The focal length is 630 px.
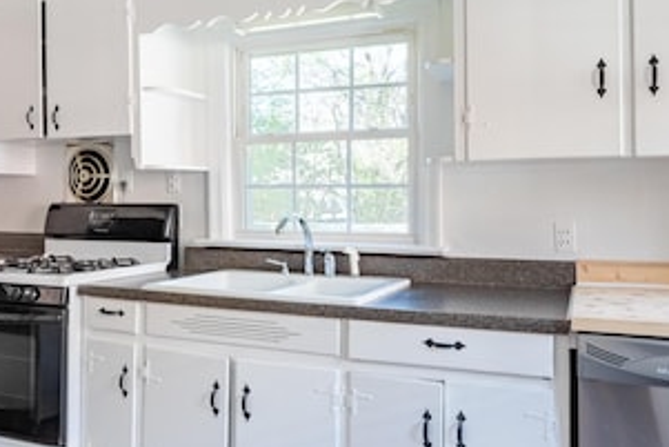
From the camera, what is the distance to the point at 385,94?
2811 millimetres

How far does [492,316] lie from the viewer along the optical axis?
6.25 ft

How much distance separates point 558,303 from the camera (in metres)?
2.11

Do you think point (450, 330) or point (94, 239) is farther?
point (94, 239)

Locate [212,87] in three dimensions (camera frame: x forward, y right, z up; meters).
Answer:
(3.15, -0.60, 0.68)

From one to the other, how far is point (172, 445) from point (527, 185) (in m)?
1.68

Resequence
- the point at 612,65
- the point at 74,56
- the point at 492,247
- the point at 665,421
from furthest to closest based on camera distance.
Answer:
the point at 74,56 > the point at 492,247 > the point at 612,65 > the point at 665,421

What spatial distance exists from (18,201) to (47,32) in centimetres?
106

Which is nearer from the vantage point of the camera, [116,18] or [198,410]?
[198,410]

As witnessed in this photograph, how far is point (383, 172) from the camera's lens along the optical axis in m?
2.83

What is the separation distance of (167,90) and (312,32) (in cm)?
72

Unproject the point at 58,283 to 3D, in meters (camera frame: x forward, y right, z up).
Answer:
(2.57, -1.08, -0.23)

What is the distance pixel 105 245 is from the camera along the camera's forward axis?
319cm

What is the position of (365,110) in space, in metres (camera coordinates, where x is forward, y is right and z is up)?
(2.86, 0.15, 0.52)

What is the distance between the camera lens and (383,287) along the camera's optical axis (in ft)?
7.79

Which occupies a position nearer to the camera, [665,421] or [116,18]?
[665,421]

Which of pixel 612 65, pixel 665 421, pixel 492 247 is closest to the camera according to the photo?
pixel 665 421

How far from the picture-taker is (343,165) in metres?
2.92

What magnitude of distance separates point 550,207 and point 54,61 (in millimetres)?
2389

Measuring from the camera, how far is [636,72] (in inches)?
79.6

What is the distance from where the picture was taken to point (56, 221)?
11.0ft

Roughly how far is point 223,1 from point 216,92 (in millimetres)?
573

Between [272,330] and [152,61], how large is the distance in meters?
1.44
